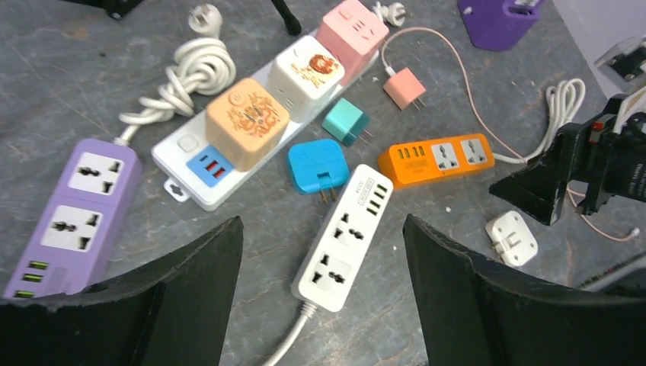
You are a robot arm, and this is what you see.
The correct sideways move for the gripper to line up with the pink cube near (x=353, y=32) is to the right.
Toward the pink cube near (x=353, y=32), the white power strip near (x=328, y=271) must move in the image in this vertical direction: up.
